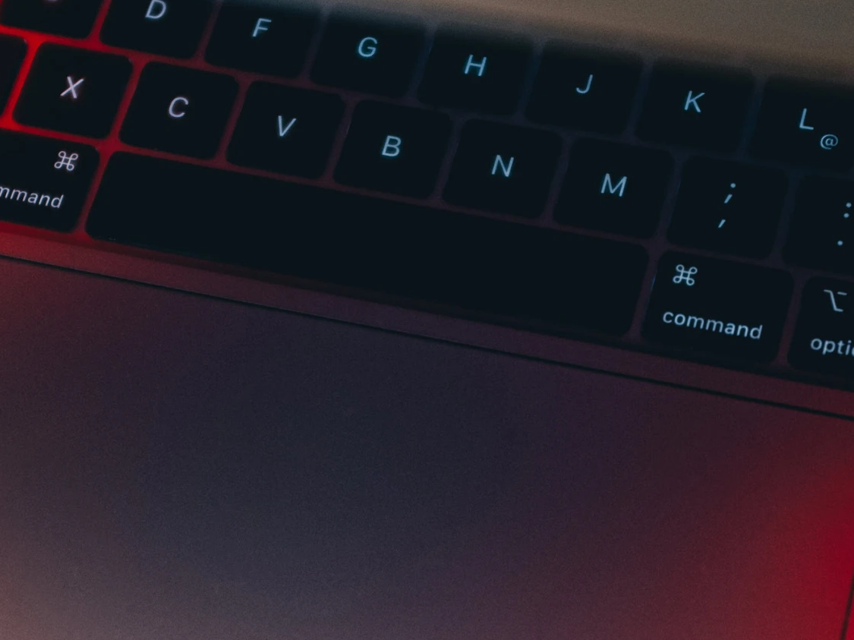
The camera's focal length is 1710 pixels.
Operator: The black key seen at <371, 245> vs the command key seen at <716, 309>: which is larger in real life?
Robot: Physically, out of the black key seen at <371, 245> and the command key seen at <716, 309>, the larger is the black key.
